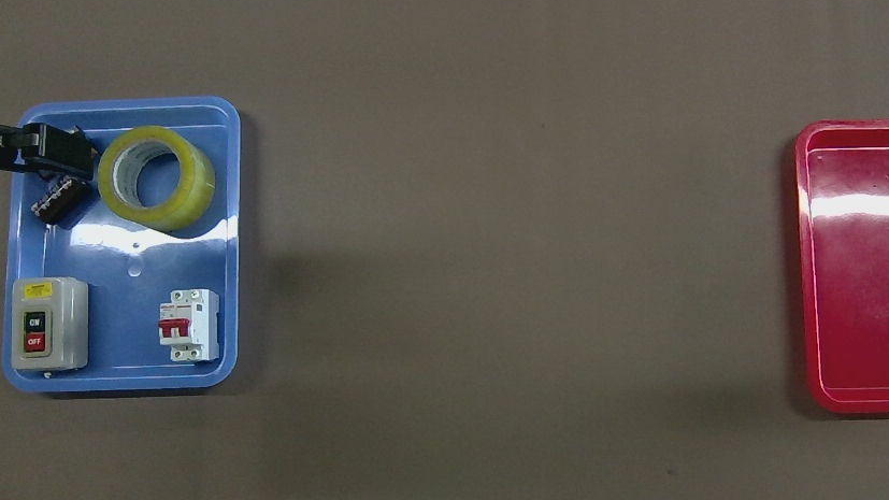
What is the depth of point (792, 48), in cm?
88.8
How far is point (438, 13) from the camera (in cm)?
89.1
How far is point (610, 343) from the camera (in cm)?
84.8
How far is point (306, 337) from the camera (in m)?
0.850
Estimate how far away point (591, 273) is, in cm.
86.0
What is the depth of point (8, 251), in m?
0.849
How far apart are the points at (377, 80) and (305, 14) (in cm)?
12.1
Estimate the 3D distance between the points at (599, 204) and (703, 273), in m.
0.145
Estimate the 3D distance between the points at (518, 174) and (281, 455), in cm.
42.4
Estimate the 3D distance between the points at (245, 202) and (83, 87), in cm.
25.4
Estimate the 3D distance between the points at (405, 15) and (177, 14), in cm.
27.5
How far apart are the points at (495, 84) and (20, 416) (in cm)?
66.7
